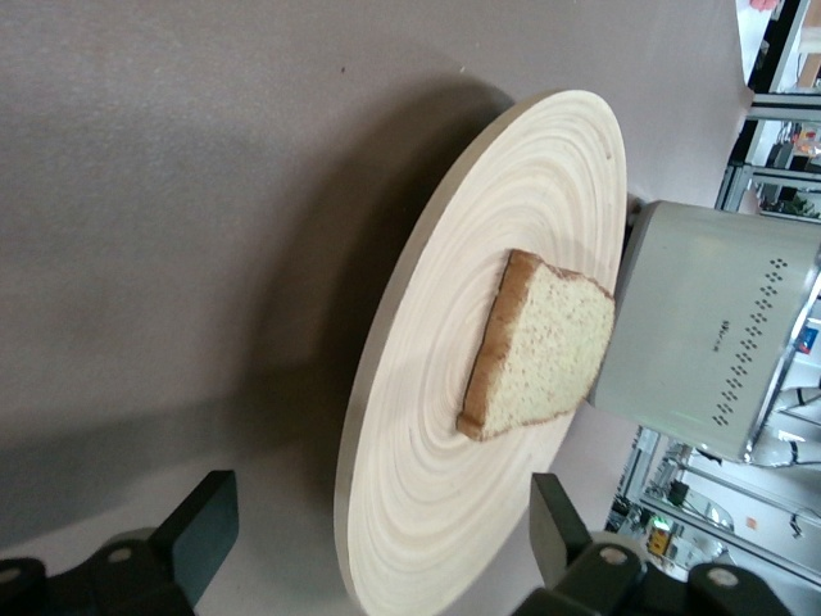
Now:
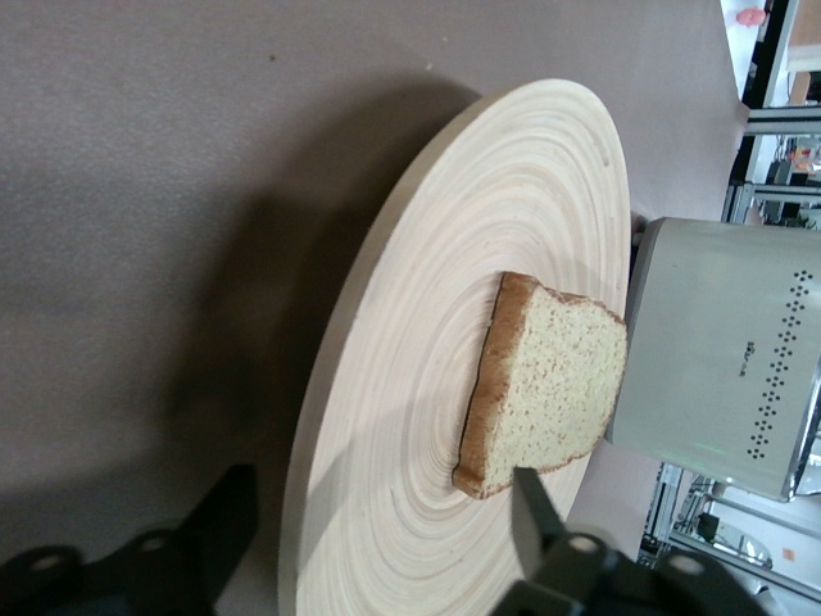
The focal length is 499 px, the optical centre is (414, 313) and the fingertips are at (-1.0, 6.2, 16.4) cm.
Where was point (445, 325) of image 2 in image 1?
[461, 293]
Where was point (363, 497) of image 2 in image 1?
[389, 430]
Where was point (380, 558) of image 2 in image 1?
[398, 484]
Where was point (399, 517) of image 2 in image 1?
[414, 451]
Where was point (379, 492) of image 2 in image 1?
[400, 427]
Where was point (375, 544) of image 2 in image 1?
[395, 472]
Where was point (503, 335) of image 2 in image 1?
[508, 304]
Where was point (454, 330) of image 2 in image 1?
[468, 298]
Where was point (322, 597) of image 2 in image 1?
[361, 507]
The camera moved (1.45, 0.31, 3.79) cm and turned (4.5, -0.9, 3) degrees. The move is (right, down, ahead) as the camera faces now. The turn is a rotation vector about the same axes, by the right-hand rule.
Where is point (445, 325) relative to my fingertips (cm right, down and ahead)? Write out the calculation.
Match in image 1: (461, 293)
Lens distortion: small
With the camera's turn undone = (461, 293) rotated by (-4.5, 0.9, -3) degrees = (469, 330)
Disparity in x = 469 - 445 = 24 px
Pixels from centre = 469 - 414 = 55 px
Depth = (focal length * move right - pixels from centre * move ahead) / disparity = (499 * 1.45 - 55 * 3.79) / 24 = (723.55 - 208.45) / 24 = 515.1 / 24 = 21.5 cm
Right of the camera = (x - centre x) * depth / focal length = (445 - 414) * 21.5 / 499 = 1.3 cm
Down from the camera = (y - centre y) * depth / focal length = (325 - 313) * 21.5 / 499 = 0.5 cm
Offset = (right, down, depth) - fingertips = (1.3, 0.5, 21.5) - (-1.0, 6.2, 16.4) = (2.3, -5.7, 5.1) cm
Between the fingers? no
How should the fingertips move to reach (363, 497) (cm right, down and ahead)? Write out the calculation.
Match in image 1: (389, 430)
Lens distortion: small
With the camera's turn undone = (389, 430) rotated by (-4.5, 0.9, -3) degrees = (404, 473)
Disparity in x = 404 - 363 = 41 px
Pixels from centre = 404 - 414 = -10 px
Depth = (focal length * move right - pixels from centre * move ahead) / disparity = (499 * 1.45 - (-10) * 3.79) / 41 = (723.55 - (-37.9)) / 41 = 761.45 / 41 = 18.6 cm
Right of the camera = (x - centre x) * depth / focal length = (363 - 414) * 18.6 / 499 = -1.9 cm
Down from the camera = (y - centre y) * depth / focal length = (497 - 313) * 18.6 / 499 = 6.9 cm
Offset = (right, down, depth) - fingertips = (-1.9, 6.9, 18.6) - (-1.0, 6.2, 16.4) = (-0.9, 0.7, 2.2) cm
Between the fingers? no
